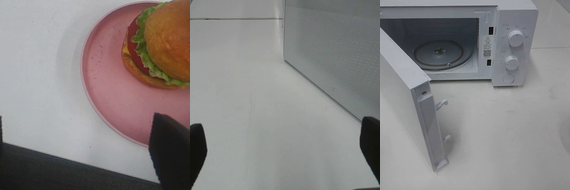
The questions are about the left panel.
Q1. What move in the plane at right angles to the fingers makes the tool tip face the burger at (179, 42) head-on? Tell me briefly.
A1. About 0.113m right and 0.002m up.

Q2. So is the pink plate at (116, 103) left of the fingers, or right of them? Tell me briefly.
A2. The answer is right.

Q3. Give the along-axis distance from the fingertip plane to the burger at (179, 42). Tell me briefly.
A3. About 0.157m.

